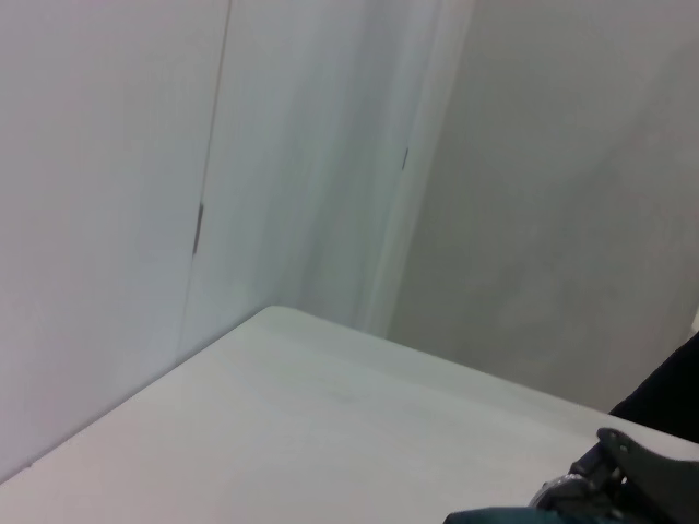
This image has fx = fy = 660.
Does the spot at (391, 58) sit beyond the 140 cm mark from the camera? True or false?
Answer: False
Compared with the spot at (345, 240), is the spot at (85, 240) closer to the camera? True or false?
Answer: True
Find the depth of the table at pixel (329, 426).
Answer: Around 53.8 cm
